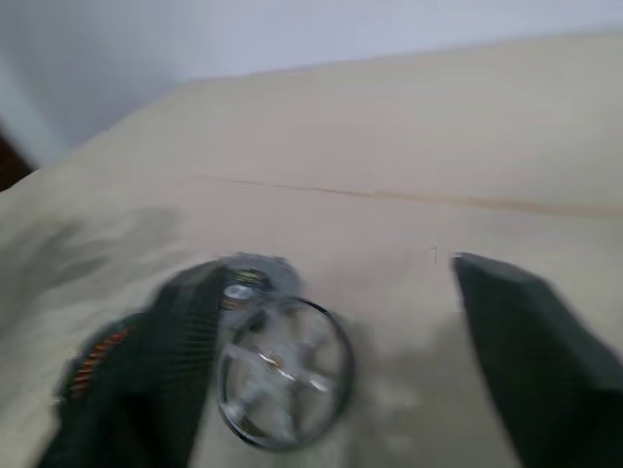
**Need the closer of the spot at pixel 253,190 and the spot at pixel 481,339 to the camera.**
the spot at pixel 481,339

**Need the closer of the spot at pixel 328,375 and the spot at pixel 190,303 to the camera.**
the spot at pixel 190,303

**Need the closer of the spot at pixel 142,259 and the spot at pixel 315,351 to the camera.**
the spot at pixel 315,351

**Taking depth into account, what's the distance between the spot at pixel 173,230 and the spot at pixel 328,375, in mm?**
243 millimeters

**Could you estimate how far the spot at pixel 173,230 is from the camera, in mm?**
382 millimeters

